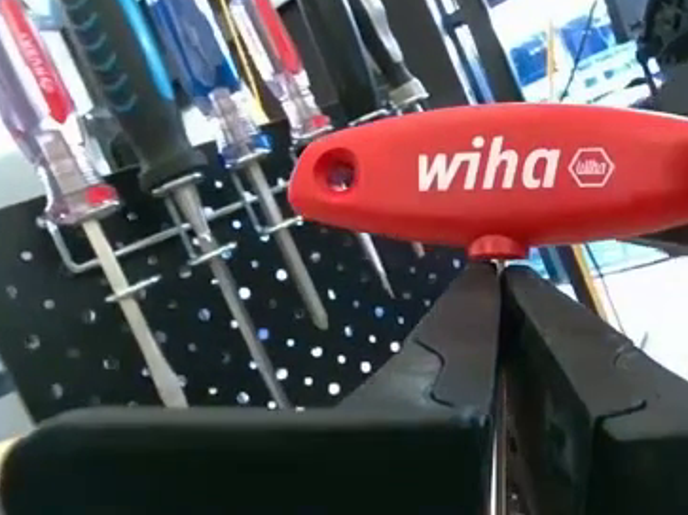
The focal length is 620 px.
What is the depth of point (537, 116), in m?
0.101
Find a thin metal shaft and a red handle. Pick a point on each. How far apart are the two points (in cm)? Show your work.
Thin metal shaft: at (163, 377), depth ≈ 29.6 cm
Red handle: at (497, 178), depth ≈ 10.0 cm
Difference in the image plane ≈ 16.7 cm
Depth difference = 29.6 − 10.0 = 19.6 cm
Total distance = √(difference in the image plane² + depth difference²) = √(16.7² + 19.6²) = 25.7 cm
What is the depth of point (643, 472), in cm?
4.6
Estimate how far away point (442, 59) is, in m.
3.295
